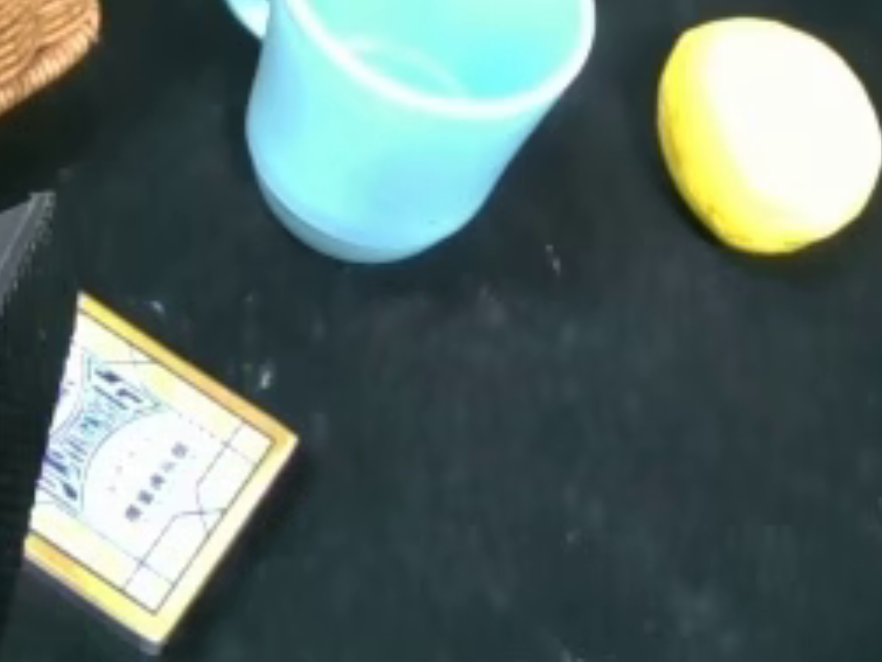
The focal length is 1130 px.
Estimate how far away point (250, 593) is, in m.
0.286
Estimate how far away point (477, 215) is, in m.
0.358
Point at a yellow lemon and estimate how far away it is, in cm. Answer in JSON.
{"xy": [764, 138], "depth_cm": 34.5}
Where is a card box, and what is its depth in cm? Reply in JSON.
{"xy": [141, 499], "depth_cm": 27.4}
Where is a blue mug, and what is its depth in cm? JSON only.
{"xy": [404, 47], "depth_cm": 33.8}
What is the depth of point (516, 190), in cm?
36.6
